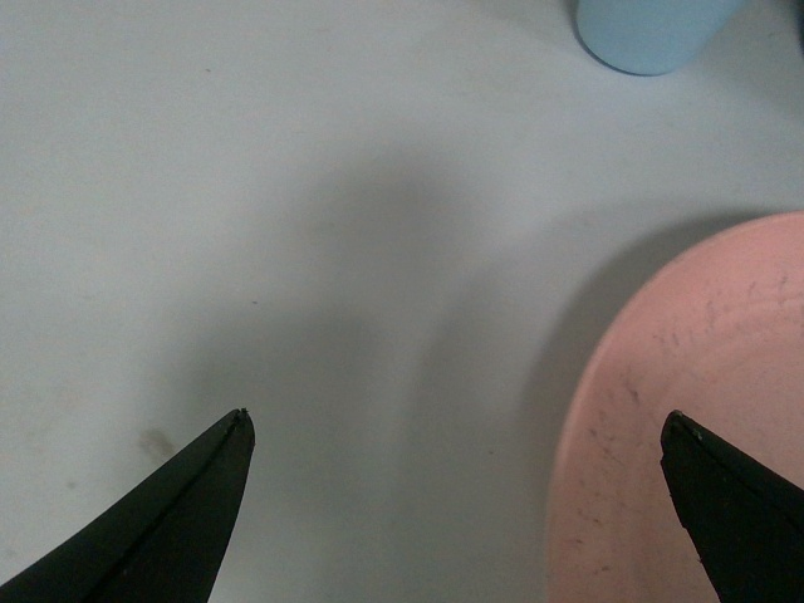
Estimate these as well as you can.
how far do I still have to push forward to be even with the pink plate at (705, 344)
(A) 2.6 inches
(B) 4.9 inches
(A)

how far do I still have to push forward to be even with the light blue cup at (637, 37)
(A) 2.9 inches
(B) 6.1 inches
(B)

Is the pink plate at (705, 344) on the left or right of the gripper as seen in the photo?
(A) right
(B) left
(A)

Which way to the light blue cup at (637, 37) from the tool tip, left or right?
(A) right
(B) left
(A)

